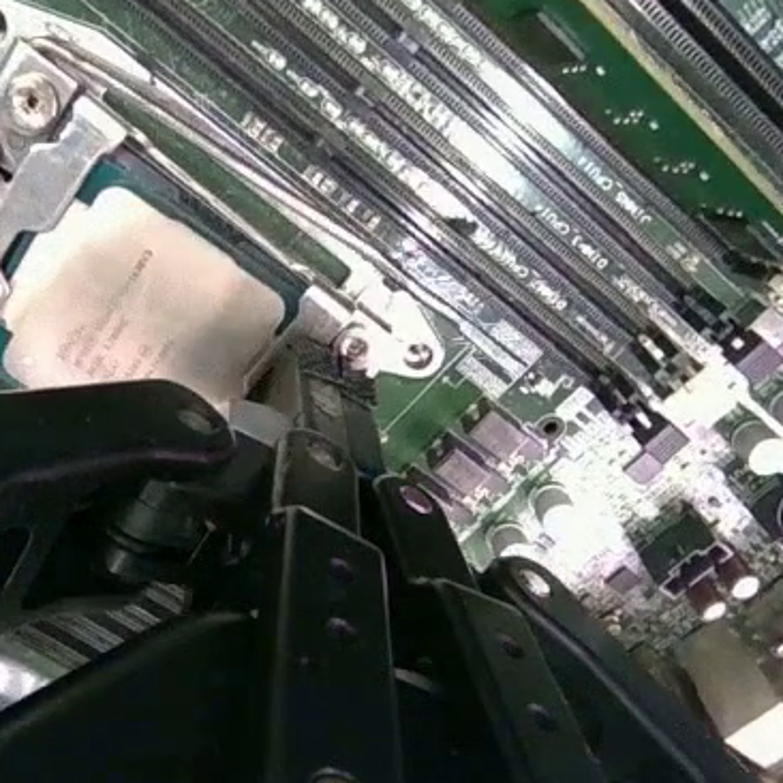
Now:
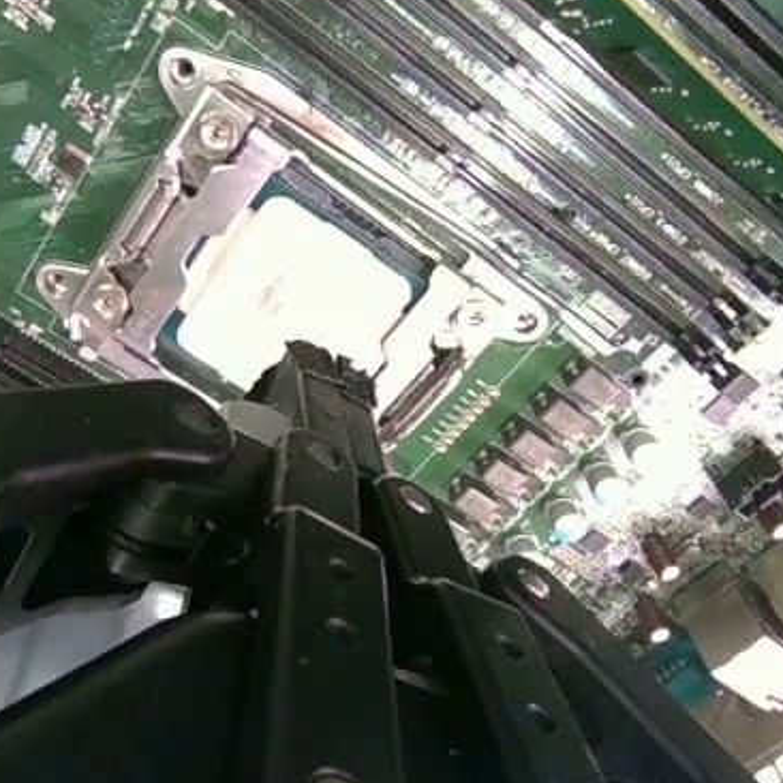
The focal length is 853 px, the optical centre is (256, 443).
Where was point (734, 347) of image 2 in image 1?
[661, 394]
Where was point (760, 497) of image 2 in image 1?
[689, 571]
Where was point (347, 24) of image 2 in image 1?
out of view
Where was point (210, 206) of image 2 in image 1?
[30, 194]
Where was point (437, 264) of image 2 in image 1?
[309, 280]
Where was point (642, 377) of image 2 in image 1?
[556, 425]
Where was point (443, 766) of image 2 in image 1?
on the gripper
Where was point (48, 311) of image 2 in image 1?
out of view
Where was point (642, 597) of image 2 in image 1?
hidden
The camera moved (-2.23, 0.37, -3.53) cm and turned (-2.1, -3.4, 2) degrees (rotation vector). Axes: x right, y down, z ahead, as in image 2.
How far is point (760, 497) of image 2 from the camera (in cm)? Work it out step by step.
Match in image 1: (689, 571)
Lens distortion: small
Corrected for the turn = (689, 571) rotated by (2.1, 3.4, -2) degrees = (756, 526)
Disparity in y = 526 − 497 = 29 px
Pixels from centre = 526 − 443 = 83 px
Depth = (focal length × move down − pixels from centre × move ahead) / disparity = (853 × 0.37 − 83 × (-3.53)) / 29 = (315.61 − (-292.99)) / 29 = 608.6 / 29 = 21.0 cm
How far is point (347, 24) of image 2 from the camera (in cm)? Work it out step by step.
Match in image 1: out of view, so can't triangulate
Depth by eye ≈ 16.4 cm
